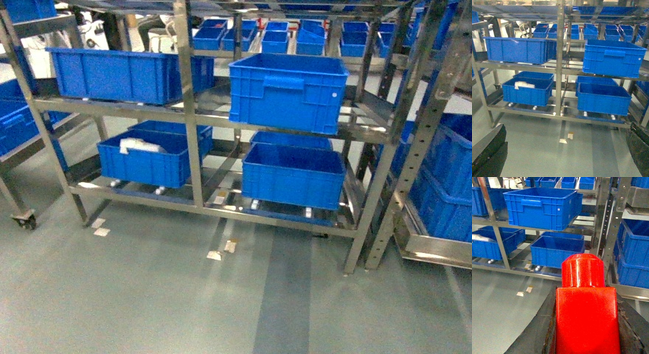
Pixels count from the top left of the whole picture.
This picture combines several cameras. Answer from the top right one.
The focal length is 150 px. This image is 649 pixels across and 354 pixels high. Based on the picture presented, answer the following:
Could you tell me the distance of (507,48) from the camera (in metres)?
1.079

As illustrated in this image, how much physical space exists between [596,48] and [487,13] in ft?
3.097

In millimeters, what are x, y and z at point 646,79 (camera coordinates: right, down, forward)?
(544, -55, 962)

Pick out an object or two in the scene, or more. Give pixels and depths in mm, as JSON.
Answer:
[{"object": "shelf", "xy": [560, 74], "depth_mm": 1022}]

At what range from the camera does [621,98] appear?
47.57 inches

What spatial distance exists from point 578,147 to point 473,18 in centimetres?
161.1

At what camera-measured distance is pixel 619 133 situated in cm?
143.1

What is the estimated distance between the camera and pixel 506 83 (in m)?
1.391

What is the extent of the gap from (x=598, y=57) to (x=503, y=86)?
0.868 metres

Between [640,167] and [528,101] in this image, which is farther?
[528,101]

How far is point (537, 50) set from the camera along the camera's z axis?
1.045 meters

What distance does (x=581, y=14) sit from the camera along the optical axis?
3.600 ft

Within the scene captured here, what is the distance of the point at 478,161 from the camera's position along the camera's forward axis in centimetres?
6.7

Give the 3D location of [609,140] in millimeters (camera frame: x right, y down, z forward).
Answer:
(441, 475, 1343)

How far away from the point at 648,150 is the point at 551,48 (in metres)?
1.168

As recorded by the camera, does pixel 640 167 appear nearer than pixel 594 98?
Yes

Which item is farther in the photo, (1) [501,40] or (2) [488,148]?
(1) [501,40]

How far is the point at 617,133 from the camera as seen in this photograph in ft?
4.646
